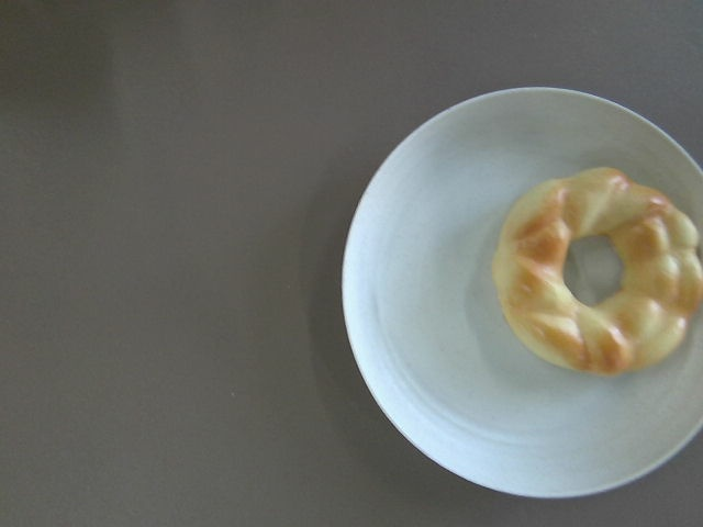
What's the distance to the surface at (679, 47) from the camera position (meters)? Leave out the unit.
0.295

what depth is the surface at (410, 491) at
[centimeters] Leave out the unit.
28.0

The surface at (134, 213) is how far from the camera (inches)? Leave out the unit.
11.1

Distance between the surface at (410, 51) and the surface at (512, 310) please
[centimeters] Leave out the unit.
15.6

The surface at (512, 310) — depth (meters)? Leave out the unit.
0.256

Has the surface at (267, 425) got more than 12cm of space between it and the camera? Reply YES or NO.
YES

